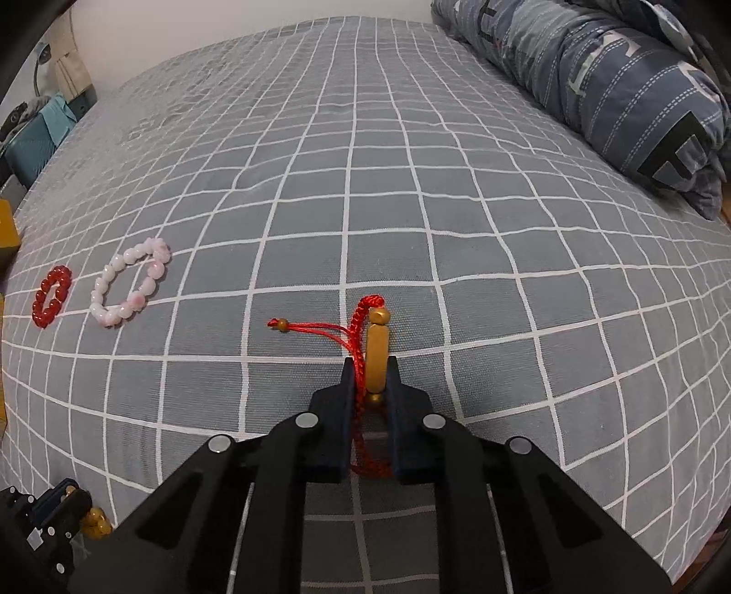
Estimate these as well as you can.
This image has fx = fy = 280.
<question>Estimate the real-world distance between the point at column 226, row 200 and the point at column 222, row 400.</question>
<answer>149 millimetres</answer>
<question>Range to the point at column 503, row 399?</question>
<answer>116 millimetres</answer>
<question>I wonder if the point at column 575, row 320 is further away from the camera than the point at column 226, row 200. (Y/N)</question>
<answer>N</answer>
<question>In this picture, how far from the camera is the point at column 454, row 320?</question>
<answer>136 millimetres</answer>
